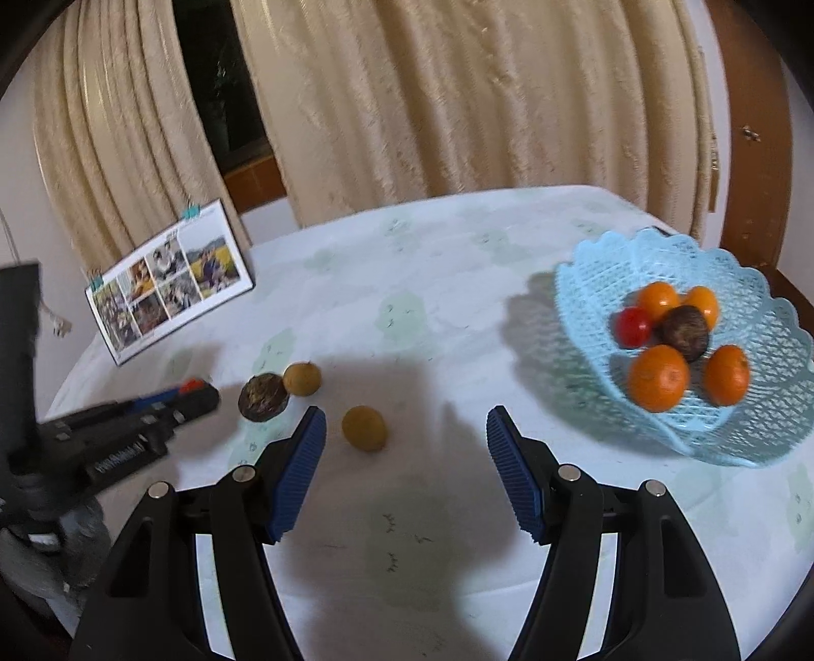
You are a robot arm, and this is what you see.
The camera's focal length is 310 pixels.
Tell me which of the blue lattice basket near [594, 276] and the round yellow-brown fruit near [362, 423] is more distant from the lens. My answer is the blue lattice basket.
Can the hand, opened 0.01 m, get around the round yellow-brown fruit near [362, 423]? no
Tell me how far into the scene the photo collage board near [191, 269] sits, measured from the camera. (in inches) Roughly 14.5 in from the viewpoint.
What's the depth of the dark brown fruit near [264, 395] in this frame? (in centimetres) That's 20.6 cm.
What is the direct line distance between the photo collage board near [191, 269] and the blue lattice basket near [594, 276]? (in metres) roughly 0.482 m
